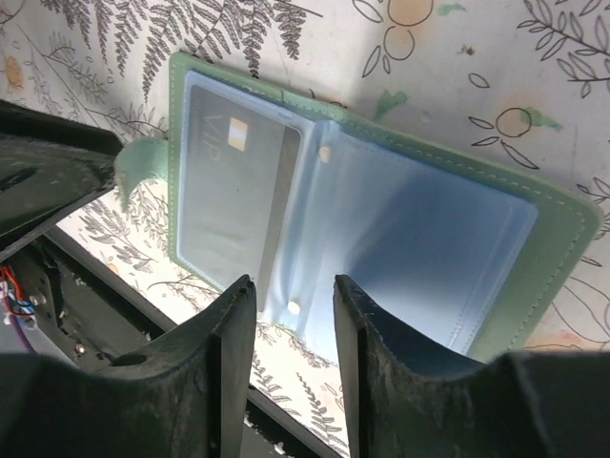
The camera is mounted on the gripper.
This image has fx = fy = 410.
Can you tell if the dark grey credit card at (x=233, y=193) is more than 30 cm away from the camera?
no
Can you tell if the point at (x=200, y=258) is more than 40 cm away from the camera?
no
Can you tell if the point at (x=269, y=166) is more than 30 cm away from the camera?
no
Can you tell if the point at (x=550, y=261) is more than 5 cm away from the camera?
yes
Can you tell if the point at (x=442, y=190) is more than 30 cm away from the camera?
no
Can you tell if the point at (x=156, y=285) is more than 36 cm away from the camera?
no
